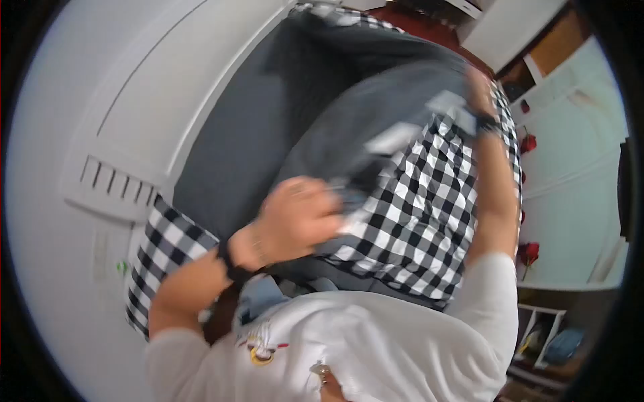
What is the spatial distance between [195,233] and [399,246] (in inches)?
31.10

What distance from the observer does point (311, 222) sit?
0.216 metres

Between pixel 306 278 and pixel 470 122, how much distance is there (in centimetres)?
77.7

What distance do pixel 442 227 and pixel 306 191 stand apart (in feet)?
2.772

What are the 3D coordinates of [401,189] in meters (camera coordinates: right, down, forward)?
(0.354, -0.005, 0.857)

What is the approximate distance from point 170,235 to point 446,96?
0.850m

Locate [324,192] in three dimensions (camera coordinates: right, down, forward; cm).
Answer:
(0.5, 0.3, 22.8)

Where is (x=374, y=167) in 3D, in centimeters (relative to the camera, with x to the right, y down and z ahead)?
(7.2, -3.0, 26.6)

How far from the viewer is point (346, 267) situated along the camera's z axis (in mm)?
789

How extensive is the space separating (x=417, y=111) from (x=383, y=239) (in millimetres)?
615

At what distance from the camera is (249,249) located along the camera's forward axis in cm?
23.2

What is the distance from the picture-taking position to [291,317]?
0.821ft

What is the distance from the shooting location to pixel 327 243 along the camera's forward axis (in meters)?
0.257

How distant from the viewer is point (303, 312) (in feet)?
0.853

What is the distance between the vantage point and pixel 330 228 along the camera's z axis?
0.224 m

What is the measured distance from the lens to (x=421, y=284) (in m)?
0.791

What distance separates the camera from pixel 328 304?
0.924ft
